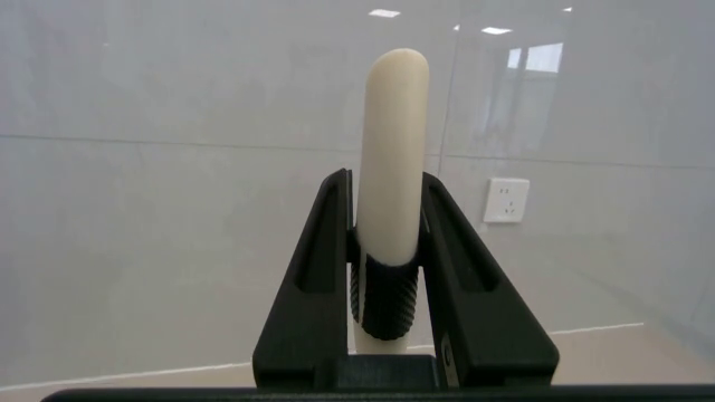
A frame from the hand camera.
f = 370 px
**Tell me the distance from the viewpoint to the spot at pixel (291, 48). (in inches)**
About 19.9 in.

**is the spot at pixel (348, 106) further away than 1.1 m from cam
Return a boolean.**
False

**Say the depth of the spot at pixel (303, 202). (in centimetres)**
About 57.7 cm.

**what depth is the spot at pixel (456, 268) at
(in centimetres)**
About 8.0 cm.

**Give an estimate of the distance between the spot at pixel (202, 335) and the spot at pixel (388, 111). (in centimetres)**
About 61.0 cm.

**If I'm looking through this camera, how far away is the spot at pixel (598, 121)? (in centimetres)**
About 70.9 cm.

